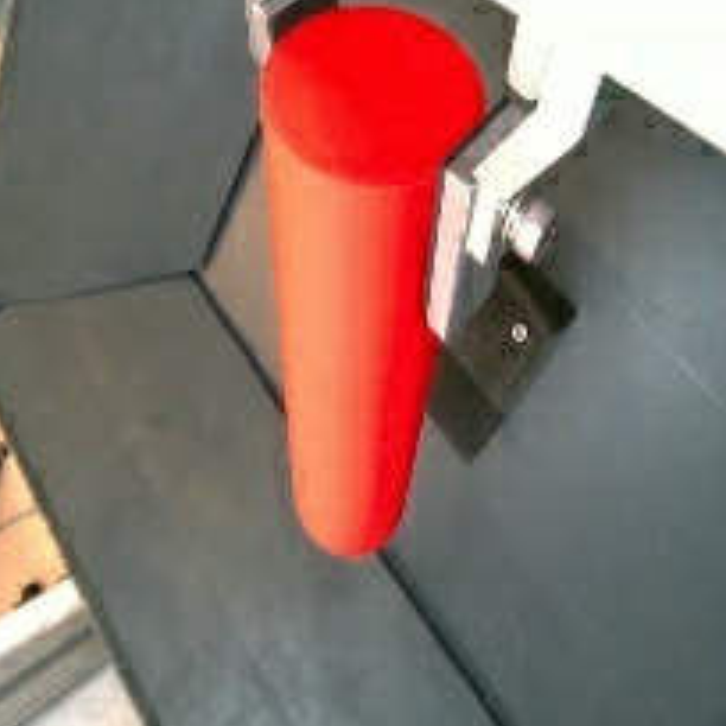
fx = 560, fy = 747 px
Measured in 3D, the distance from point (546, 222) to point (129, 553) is 0.474 m.
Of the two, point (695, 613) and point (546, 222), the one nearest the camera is point (546, 222).
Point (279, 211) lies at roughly 0.124 m from the camera.
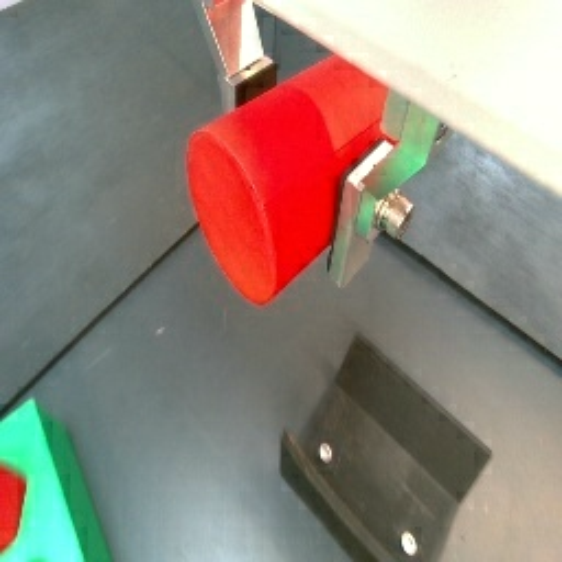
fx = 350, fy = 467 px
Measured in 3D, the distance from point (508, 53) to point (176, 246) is 0.362 m.
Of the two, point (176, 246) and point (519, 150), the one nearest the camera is point (519, 150).
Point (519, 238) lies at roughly 0.328 m from the camera.
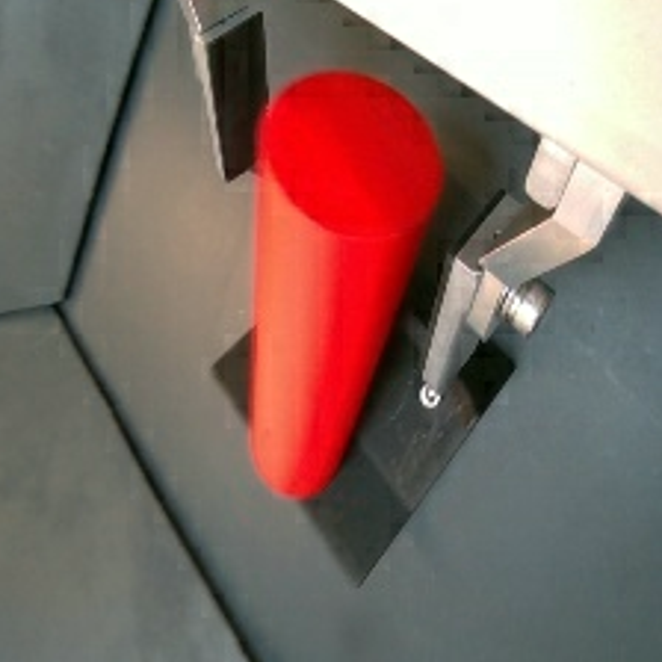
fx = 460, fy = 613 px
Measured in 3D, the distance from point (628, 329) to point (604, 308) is 0.011 m.
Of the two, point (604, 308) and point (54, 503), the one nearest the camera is point (604, 308).
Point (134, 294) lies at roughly 0.347 m from the camera.
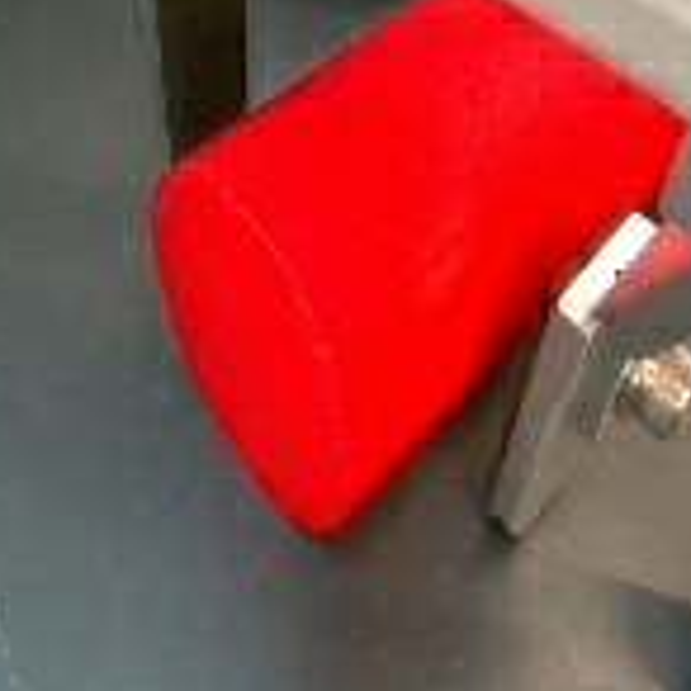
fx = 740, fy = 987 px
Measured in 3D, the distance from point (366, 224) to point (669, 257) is 0.040 m.
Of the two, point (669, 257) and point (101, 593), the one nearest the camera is point (669, 257).
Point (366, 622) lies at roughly 0.124 m from the camera.
